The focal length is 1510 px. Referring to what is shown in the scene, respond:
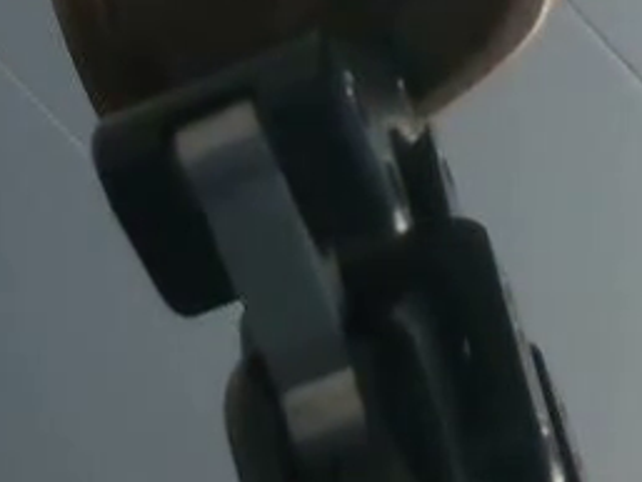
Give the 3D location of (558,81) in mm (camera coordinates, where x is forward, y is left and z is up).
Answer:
(1253, -188, 127)

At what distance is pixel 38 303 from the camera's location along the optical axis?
145.1cm

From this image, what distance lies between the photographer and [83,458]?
1528mm

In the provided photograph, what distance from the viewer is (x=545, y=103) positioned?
4.145 feet

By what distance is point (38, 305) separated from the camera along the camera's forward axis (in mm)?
1451

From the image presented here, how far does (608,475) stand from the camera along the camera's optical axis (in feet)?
4.66

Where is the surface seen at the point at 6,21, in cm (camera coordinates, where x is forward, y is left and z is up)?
(131.5, 27.3, 19.2)

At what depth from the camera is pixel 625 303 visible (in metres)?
1.33

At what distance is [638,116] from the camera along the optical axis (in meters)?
1.25

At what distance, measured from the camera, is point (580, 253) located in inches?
51.94

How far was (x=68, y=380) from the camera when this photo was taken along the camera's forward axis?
148.7cm

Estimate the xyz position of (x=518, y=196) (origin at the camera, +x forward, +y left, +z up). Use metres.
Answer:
(1.305, -0.165, 0.037)
